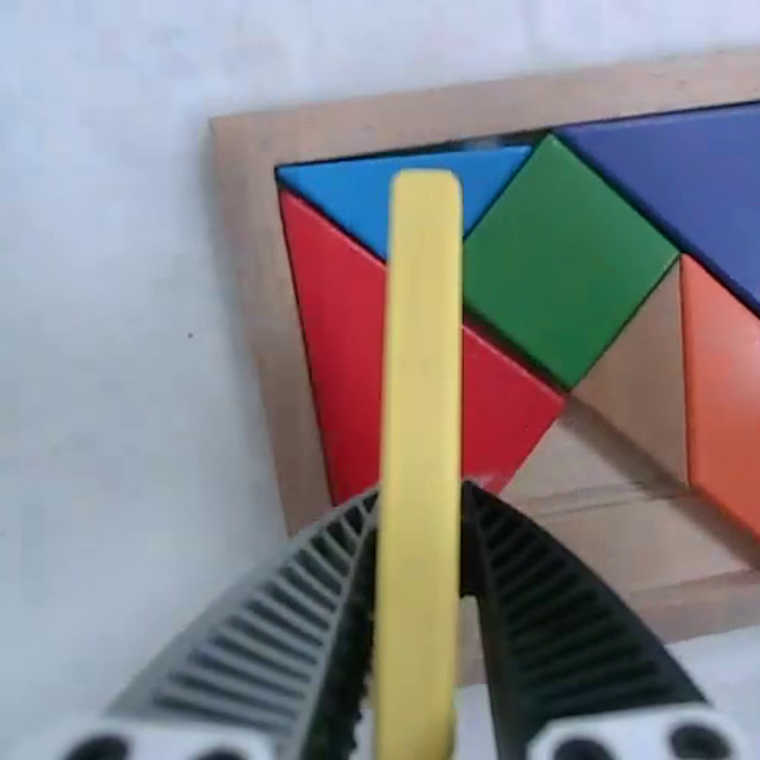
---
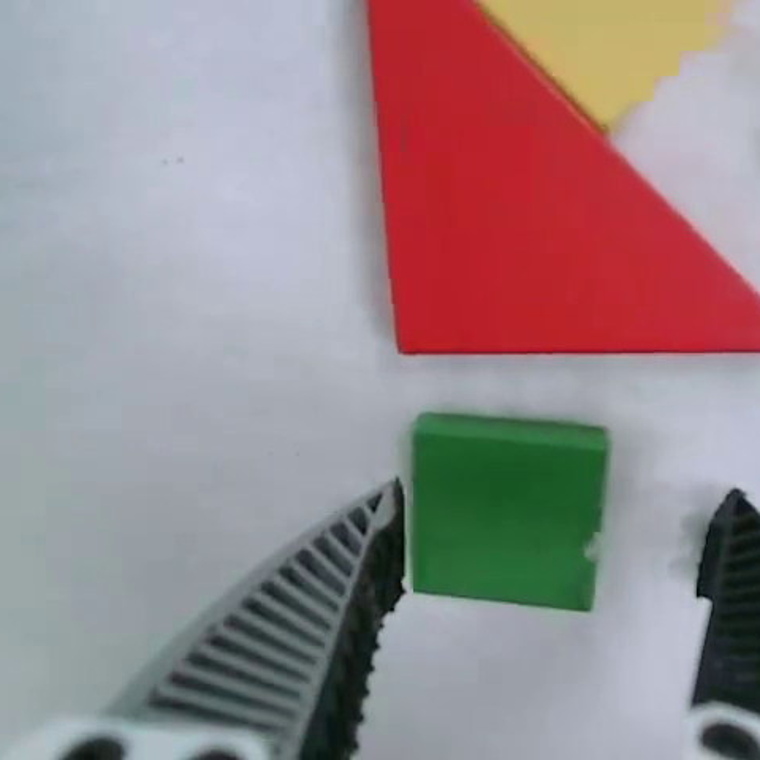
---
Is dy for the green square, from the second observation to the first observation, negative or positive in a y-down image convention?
negative
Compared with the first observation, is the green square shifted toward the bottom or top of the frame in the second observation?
bottom
